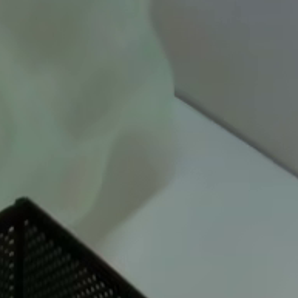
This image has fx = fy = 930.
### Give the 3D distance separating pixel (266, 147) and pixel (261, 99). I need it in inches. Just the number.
1.0

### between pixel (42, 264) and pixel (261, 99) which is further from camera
pixel (261, 99)

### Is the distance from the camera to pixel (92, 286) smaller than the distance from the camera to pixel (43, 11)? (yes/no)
yes

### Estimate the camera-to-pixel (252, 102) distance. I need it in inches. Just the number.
17.0

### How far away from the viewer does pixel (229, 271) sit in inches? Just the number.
15.5

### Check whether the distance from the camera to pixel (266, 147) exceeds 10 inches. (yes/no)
yes

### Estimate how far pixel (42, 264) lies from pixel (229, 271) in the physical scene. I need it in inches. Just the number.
5.4

